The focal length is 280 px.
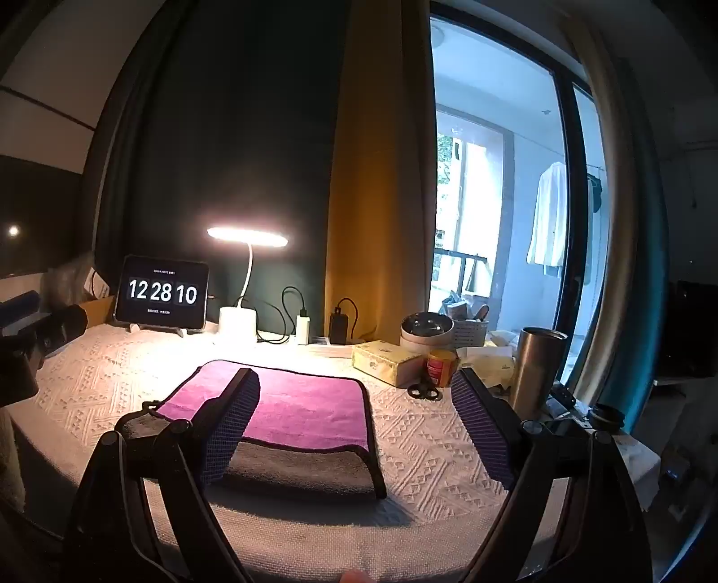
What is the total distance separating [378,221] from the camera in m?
0.636

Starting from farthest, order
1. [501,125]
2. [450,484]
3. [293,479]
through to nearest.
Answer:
1. [501,125]
2. [450,484]
3. [293,479]

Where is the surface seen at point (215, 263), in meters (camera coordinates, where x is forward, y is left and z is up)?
(0.649, 0.364, 0.078)

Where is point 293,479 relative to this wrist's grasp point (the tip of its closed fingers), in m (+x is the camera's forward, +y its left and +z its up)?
(0.083, 0.060, -0.138)

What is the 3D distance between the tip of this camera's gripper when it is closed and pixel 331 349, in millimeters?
500

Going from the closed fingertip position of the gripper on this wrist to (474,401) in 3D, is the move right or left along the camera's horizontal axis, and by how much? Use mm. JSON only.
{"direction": "right", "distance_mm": 42}

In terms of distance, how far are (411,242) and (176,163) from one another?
0.667 m

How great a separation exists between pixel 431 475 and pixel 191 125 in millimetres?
911

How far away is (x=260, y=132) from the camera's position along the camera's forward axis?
586mm

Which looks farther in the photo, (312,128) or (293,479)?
(312,128)

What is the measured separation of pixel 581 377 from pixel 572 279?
0.487 metres

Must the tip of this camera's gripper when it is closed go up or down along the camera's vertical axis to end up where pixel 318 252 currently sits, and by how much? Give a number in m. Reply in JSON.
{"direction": "up", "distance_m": 0.137}

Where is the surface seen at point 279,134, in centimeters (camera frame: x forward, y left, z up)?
(59.1, 19.2, 39.8)

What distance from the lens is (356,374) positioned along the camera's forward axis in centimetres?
54.0

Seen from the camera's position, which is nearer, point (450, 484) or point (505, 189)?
point (450, 484)

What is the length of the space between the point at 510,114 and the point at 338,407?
9.295 ft

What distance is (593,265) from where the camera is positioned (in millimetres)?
945

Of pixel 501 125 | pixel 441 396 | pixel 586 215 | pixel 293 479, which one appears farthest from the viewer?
pixel 501 125

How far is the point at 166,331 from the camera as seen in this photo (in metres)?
0.552

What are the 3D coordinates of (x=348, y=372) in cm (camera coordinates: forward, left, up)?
(54.7, 1.7, -16.1)

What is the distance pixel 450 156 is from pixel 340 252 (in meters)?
2.132

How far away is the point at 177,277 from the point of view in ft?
1.944

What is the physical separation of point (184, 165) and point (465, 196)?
235.9 centimetres

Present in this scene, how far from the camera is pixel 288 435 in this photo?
0.307m

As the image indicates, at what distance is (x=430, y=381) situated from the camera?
1.688 feet

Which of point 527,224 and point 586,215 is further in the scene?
point 527,224

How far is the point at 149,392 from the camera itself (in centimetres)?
31.2
